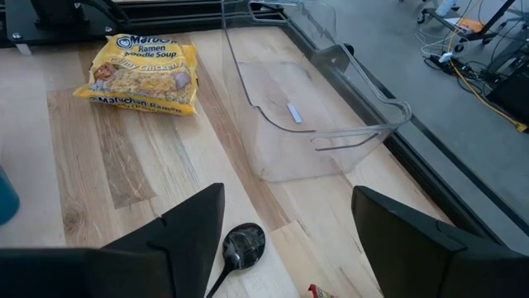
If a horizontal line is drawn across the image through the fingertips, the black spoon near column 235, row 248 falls below it.
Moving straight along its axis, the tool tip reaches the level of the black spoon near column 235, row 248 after 11.1 centimeters.
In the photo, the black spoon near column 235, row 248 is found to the left of the gripper.
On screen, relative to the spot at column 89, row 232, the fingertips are higher.
